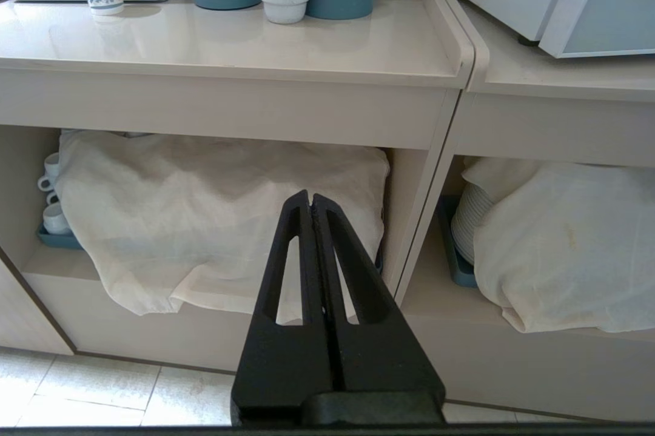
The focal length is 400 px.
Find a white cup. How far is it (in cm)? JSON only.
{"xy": [56, 224], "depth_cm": 90.3}
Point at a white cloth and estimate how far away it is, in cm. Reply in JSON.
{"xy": [171, 198], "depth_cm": 80.3}
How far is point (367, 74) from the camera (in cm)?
46.3
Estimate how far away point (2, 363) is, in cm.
115.4
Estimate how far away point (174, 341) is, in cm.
100.4
